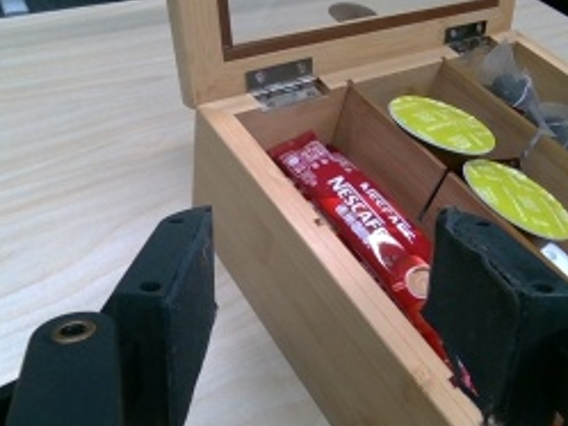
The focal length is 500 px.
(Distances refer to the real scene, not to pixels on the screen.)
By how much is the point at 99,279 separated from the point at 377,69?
0.578ft

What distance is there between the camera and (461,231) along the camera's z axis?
93 millimetres

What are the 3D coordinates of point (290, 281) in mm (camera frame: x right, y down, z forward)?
(3, 27, 195)

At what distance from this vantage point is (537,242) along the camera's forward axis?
204 millimetres

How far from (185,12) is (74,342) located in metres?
0.17

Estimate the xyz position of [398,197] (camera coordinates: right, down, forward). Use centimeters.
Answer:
(5.5, -0.8, 24.1)

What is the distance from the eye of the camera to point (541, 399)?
0.252ft

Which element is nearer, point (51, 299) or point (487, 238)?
point (487, 238)

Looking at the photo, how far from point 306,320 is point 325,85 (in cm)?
11.7

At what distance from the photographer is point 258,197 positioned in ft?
0.64

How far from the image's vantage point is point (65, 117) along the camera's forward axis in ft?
1.02

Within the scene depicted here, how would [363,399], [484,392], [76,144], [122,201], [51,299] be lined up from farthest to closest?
[76,144] → [122,201] → [51,299] → [363,399] → [484,392]

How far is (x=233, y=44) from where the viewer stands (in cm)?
22.0

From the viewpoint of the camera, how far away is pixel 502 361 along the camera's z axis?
77 millimetres

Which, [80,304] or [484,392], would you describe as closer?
[484,392]

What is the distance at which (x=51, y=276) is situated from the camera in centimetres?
23.4

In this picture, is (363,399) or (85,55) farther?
(85,55)

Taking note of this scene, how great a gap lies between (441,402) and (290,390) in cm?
8.7

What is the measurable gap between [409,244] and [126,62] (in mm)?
258

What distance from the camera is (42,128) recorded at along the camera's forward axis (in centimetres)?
29.9

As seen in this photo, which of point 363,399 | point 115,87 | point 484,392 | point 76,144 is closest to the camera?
point 484,392

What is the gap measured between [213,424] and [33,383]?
0.512 ft

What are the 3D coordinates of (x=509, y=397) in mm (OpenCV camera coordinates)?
(36, 29, 77)
